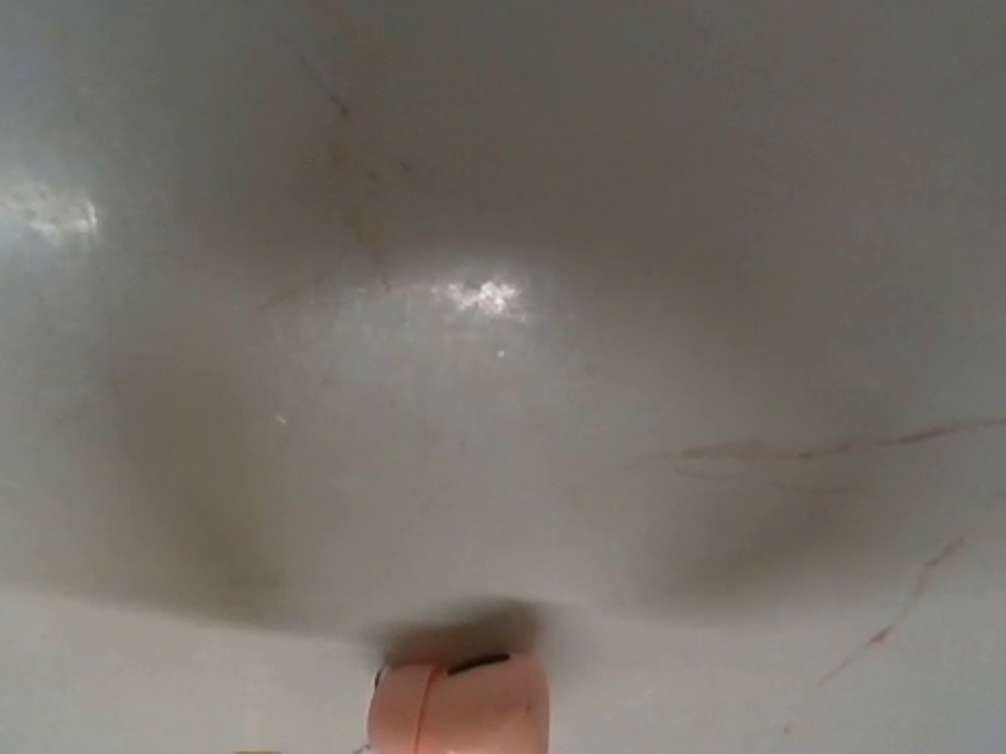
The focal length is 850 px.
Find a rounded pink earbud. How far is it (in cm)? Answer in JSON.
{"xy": [468, 718], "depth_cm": 9.6}
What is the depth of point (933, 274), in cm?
7.0
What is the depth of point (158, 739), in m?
0.118
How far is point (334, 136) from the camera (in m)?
0.060
